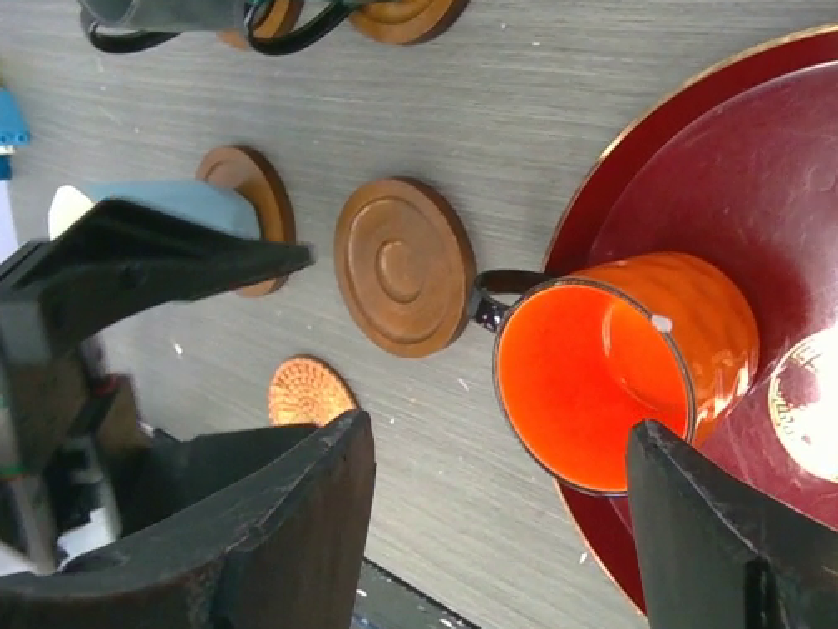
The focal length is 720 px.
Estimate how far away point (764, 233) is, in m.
0.306
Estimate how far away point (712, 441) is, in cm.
34.6
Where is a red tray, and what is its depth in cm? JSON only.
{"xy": [823, 167], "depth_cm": 28.5}
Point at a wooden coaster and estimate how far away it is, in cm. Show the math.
Position in the image: (406, 268)
Edge pixels: (387, 180), (422, 355)
Apparent span = sqrt((422 - 387)**2 + (355 - 180)**2) = 178 px
Actual span ~ 10.5 cm
Depth = focal length * actual span / apparent span = 720 * 10.5 / 178 = 42.5 cm
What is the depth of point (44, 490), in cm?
22.1
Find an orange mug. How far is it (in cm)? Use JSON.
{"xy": [627, 335], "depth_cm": 33.8}
